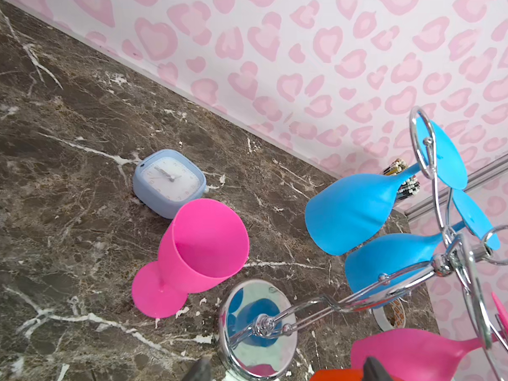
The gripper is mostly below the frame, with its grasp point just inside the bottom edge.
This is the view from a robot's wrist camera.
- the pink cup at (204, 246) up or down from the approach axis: down
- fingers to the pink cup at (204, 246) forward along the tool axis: 22 cm
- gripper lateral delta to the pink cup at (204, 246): left 9 cm
